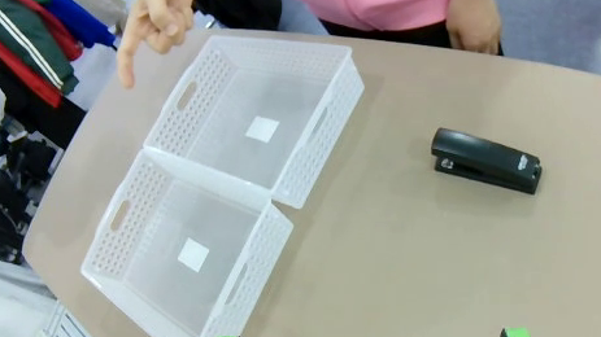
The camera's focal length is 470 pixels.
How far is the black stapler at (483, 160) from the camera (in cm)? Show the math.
Real span ≈ 11.8 cm
Edges: (431, 147), (540, 174)
Span in pixels = √((540 - 431)² + (174 - 147)²) = 112 px
Distance = focal length · real span / span in pixels = 470 · 11.8 / 112 = 49.5 cm
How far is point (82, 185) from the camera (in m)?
0.836
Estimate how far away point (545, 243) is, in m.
0.456
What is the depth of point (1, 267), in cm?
186.6
